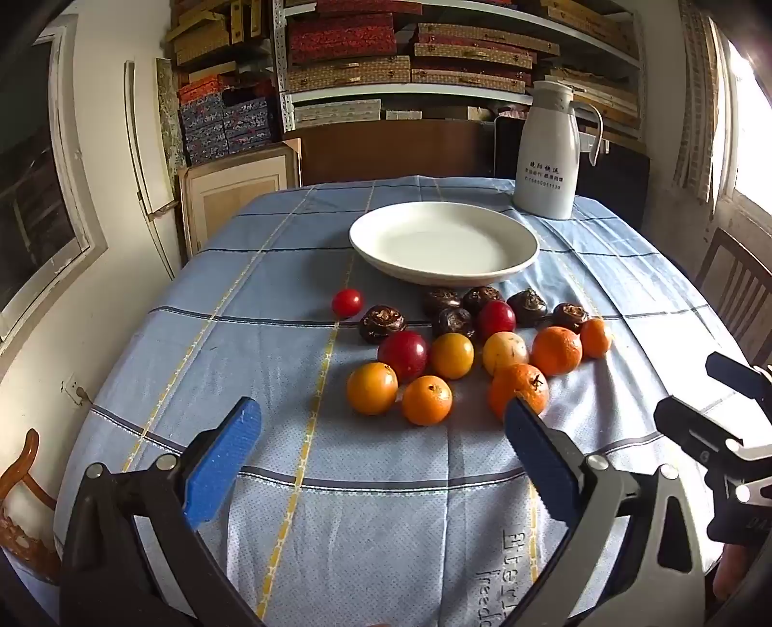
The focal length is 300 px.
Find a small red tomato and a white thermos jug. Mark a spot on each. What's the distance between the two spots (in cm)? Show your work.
Small red tomato: at (347, 303), depth ~ 29.7 cm
White thermos jug: at (548, 162), depth ~ 45.9 cm
Difference across the image ~ 46.3 cm
Depth difference = 45.9 - 29.7 = 16.2 cm
Total distance = sqrt(difference across the image**2 + depth difference**2) = sqrt(46.3**2 + 16.2**2) = 49.1 cm
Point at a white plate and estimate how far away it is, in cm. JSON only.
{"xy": [454, 244], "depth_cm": 40.9}
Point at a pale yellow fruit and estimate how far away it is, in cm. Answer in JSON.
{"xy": [505, 347], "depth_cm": 22.6}
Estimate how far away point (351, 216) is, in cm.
53.1
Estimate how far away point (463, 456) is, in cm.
18.4
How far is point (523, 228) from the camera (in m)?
0.390
